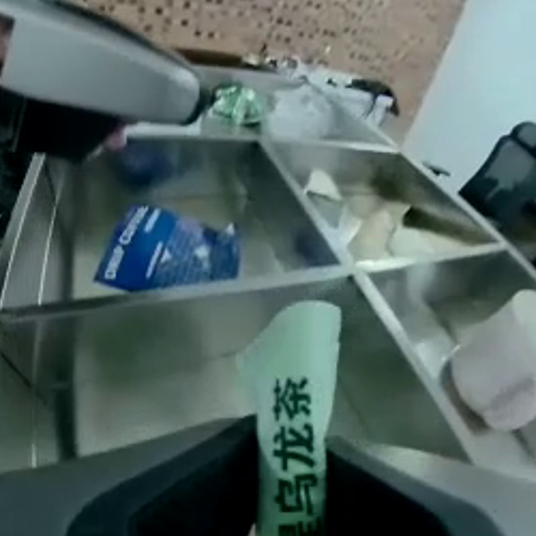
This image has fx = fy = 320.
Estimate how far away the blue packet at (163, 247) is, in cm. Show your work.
True size ≈ 12.3 cm
Edges: (106, 247), (239, 247)
Apparent size = 239 - 106 = 133 px
Depth = focal length · true size / apparent size = 320 · 12.3 / 133 = 29.6 cm
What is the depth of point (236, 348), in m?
0.235
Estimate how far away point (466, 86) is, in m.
2.402
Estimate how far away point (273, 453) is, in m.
0.092
